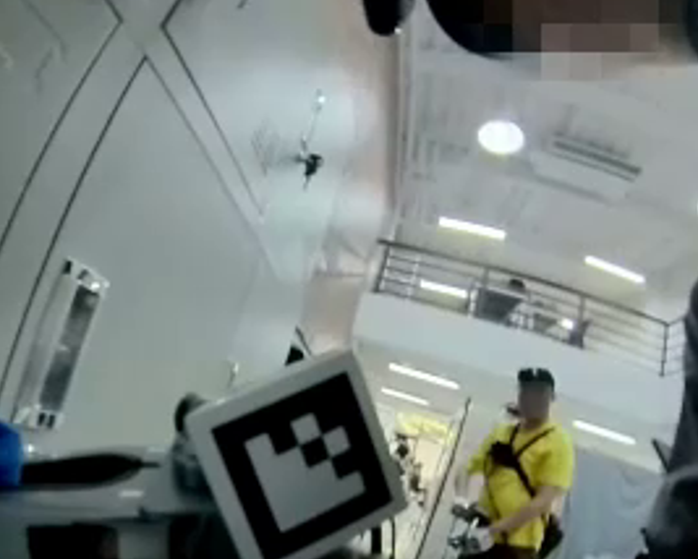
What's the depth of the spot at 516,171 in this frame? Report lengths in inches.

186.1 inches.

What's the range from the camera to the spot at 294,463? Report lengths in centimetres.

About 12.0 centimetres from the camera.

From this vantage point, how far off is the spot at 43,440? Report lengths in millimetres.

181 millimetres.

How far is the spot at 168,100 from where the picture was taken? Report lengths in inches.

11.0 inches, roughly.

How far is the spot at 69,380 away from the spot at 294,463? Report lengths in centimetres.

Somewhere around 18.2 centimetres.

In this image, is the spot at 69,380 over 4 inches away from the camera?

yes

